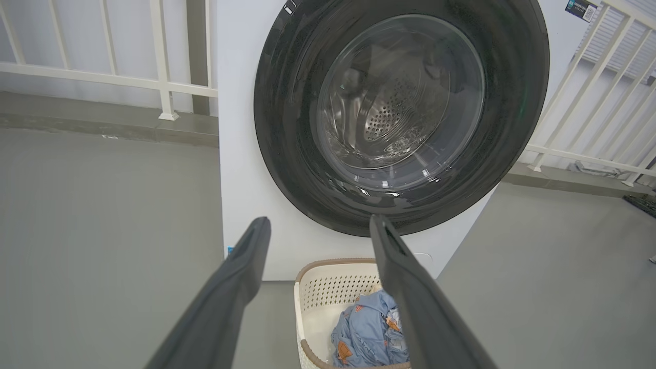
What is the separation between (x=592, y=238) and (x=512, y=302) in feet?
2.82

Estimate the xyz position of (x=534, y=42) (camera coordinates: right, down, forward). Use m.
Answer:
(0.310, -0.205, 0.362)

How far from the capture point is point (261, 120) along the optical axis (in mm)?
382

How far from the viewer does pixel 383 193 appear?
51.6 centimetres

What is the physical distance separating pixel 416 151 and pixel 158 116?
3.961 feet

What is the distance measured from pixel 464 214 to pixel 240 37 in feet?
1.93

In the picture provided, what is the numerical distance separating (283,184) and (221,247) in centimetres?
37.3

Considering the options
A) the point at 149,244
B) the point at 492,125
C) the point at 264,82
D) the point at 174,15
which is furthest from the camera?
the point at 174,15

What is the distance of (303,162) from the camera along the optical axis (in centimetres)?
43.9

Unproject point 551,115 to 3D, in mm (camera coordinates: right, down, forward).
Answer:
(1374, -396, 1495)

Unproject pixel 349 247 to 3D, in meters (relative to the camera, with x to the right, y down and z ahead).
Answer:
(0.056, 0.159, 0.599)

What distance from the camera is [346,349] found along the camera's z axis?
0.48 metres

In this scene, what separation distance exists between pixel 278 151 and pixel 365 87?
19.3 cm

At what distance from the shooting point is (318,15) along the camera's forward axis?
0.32 m

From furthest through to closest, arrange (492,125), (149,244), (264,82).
(149,244) → (492,125) → (264,82)

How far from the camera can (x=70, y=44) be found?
99.1cm

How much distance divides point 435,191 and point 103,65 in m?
1.40

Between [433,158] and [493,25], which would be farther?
[433,158]

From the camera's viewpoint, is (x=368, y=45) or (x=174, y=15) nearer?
(x=368, y=45)

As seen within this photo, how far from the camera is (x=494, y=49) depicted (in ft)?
1.24

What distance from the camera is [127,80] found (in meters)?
1.08

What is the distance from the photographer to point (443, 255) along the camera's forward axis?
26.85 inches
